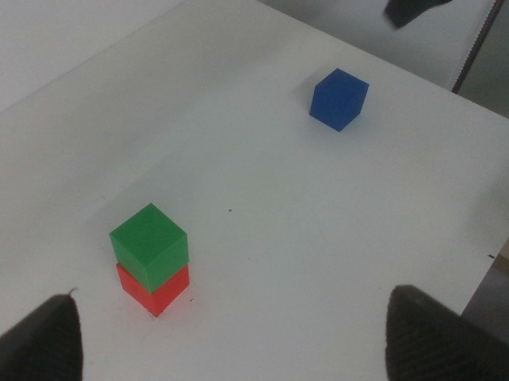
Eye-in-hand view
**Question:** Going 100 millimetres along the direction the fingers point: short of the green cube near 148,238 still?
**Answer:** yes

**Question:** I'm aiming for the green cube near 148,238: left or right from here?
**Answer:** Left, as far as I can tell.

